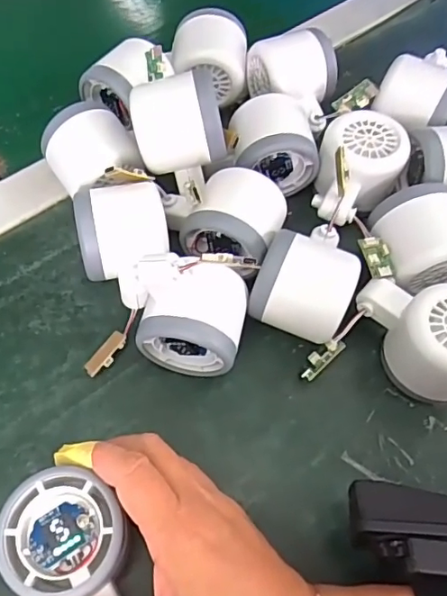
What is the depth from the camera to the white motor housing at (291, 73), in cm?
41.5
